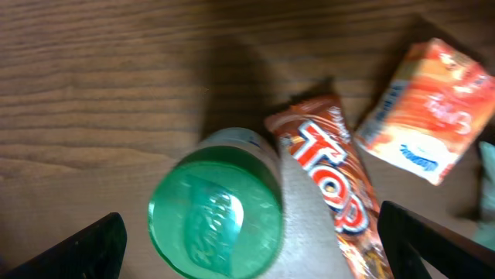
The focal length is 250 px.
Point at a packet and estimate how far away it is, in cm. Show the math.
Pixel: (420, 129)
Edges: (397, 165), (467, 56)
Span in the image = sqrt((467 - 397)^2 + (165 - 56)^2) = 130 px
True span ≈ 7.1 cm
Depth = focal length * true span / span in the image = 250 * 7.1 / 130 = 13.7 cm
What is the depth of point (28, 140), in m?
0.213
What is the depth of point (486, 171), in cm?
17.5
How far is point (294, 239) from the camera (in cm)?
20.6
